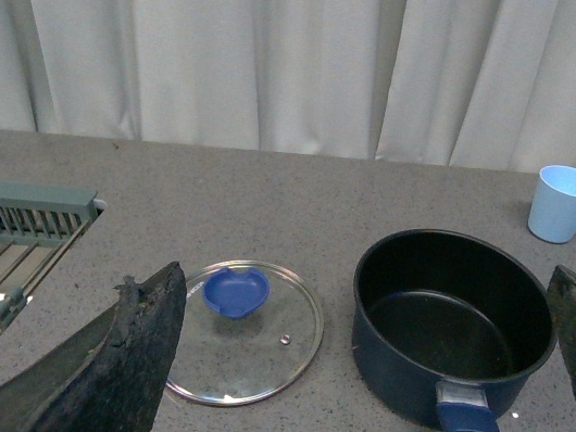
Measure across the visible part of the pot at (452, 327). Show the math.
Real size ≈ 17.5 cm
Edge pixels: (403, 416), (485, 243)
Apparent size = sqrt((485 - 403)^2 + (416 - 243)^2) = 191 px
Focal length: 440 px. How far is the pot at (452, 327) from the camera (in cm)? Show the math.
Distance from the camera = focal length * real size / apparent size = 440 * 17.5 / 191 = 40.3 cm
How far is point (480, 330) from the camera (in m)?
0.429
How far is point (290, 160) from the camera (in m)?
0.722
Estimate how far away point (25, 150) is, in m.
0.698
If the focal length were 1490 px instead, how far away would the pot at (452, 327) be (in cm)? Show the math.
Distance from the camera = focal length * real size / apparent size = 1490 * 17.5 / 191 = 136.5 cm
